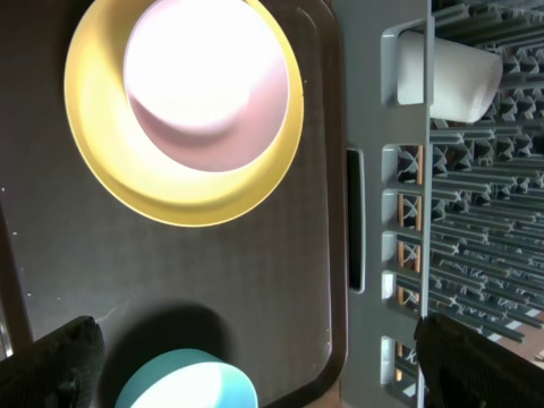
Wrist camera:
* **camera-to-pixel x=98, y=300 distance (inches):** 10.6
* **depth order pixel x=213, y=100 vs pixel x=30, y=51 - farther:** pixel x=213, y=100
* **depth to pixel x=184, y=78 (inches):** 10.9
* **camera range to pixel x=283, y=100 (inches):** 10.9
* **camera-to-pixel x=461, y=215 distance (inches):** 18.4
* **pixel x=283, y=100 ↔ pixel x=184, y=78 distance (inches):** 3.1
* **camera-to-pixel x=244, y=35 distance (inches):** 10.2
